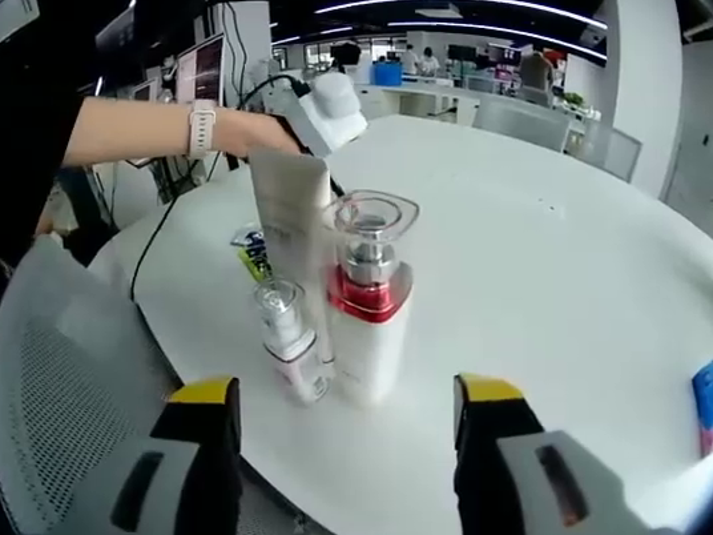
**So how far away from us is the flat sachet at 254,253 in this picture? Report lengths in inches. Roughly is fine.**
14 inches.

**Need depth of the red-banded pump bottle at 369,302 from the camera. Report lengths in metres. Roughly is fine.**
The depth is 0.13 metres.

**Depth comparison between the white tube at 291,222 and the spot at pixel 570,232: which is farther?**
The spot at pixel 570,232 is the more distant one.

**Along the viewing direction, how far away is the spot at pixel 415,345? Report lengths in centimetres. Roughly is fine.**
It's about 25 centimetres away.

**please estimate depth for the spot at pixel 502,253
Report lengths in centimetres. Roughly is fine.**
It's roughly 35 centimetres from the lens.

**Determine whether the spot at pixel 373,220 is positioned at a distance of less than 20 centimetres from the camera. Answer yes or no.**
Yes

